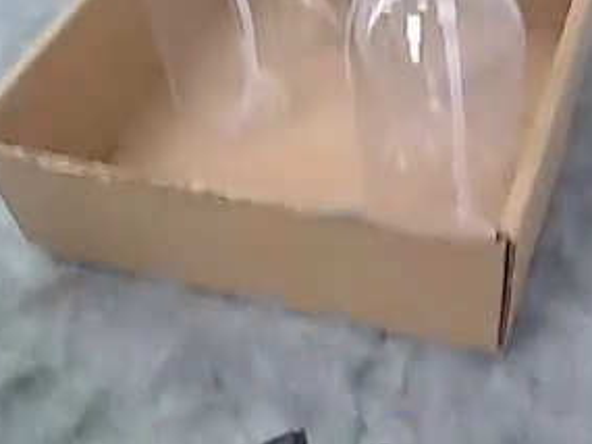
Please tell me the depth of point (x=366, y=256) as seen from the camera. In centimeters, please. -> It's 26.0 centimeters away.
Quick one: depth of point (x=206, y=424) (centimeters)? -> 27.3 centimeters.
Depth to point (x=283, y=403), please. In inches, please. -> 10.8 inches, roughly.
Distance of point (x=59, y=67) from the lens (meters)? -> Point (x=59, y=67) sits about 0.333 meters away.
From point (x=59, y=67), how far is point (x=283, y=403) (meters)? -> It's about 0.142 meters.
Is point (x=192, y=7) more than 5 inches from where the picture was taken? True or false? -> true
